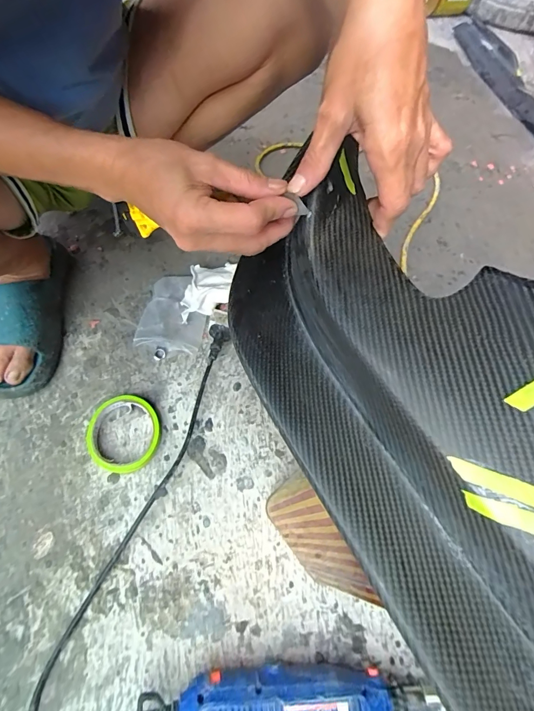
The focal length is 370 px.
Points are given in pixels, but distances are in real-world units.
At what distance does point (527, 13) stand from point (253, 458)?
1.614 m

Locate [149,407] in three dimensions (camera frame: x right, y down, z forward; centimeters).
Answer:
(-15.7, 6.2, 49.0)

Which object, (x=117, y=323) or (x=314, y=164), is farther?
(x=117, y=323)

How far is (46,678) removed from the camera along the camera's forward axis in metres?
0.397

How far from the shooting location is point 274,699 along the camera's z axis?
0.388 m

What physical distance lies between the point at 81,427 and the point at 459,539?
1.416ft

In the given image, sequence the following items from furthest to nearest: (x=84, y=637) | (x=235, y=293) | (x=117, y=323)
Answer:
(x=117, y=323) > (x=84, y=637) > (x=235, y=293)

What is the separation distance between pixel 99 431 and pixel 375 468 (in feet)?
1.204

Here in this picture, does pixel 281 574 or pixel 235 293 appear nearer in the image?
pixel 235 293

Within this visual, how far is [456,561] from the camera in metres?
0.237

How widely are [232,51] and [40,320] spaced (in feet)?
1.349

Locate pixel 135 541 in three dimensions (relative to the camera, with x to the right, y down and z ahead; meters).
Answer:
(-0.153, 0.204, 0.450)

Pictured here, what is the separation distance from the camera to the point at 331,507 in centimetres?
23.9

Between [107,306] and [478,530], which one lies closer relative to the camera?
[478,530]

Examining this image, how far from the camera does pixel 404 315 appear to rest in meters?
0.247

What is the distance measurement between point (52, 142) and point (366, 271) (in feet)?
0.792

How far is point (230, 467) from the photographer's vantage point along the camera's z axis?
0.497m

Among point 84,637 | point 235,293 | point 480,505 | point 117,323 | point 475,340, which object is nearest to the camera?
point 480,505

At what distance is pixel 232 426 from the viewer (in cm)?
51.7

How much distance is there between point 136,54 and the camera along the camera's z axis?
1.136ft

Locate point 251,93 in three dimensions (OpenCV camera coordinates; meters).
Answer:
(-0.017, -0.291, 0.364)

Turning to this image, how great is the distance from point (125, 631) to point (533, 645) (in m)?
0.368

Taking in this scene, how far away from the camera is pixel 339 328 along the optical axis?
0.813 ft
